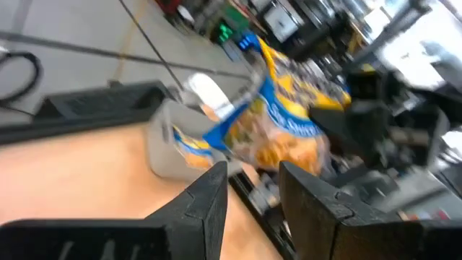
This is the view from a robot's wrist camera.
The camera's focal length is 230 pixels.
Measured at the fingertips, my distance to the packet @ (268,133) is 3.8 in.
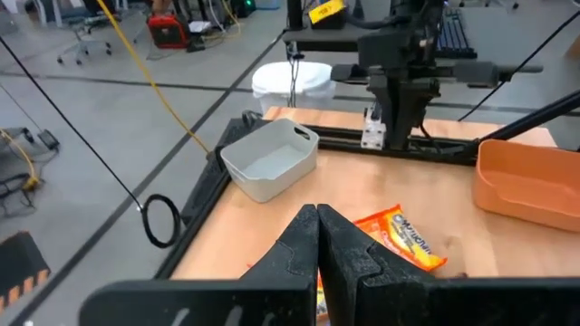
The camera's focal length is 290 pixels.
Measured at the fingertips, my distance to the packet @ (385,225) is 17.4 in.
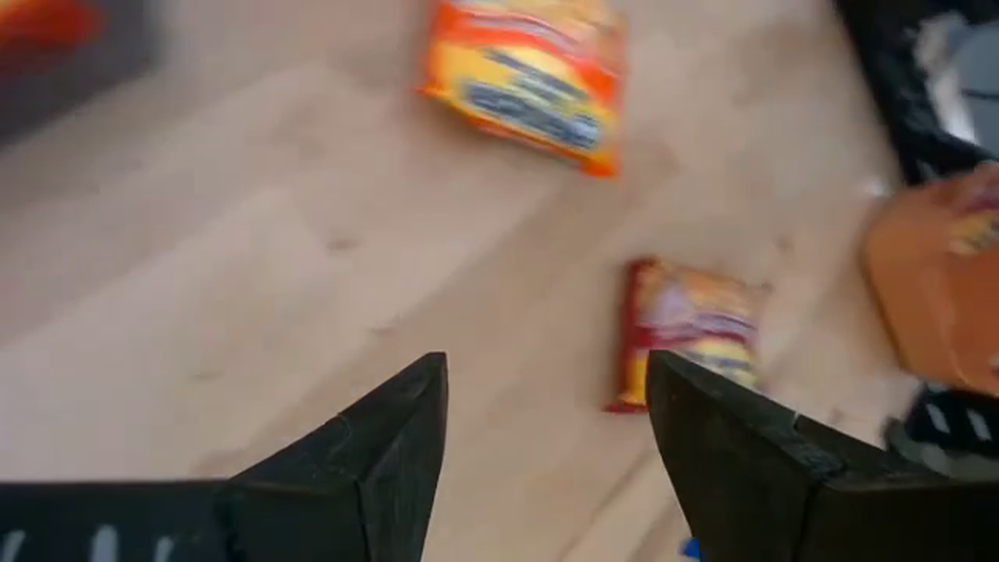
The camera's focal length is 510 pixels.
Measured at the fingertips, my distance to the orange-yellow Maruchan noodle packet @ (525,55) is 9.1 in.
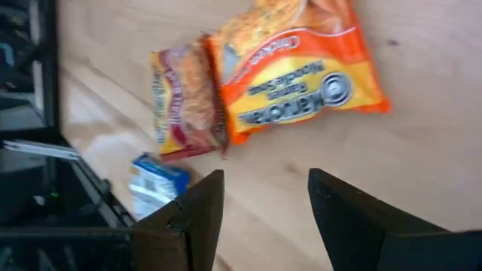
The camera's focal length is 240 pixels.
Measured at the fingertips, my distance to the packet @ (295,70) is 4.1 in.
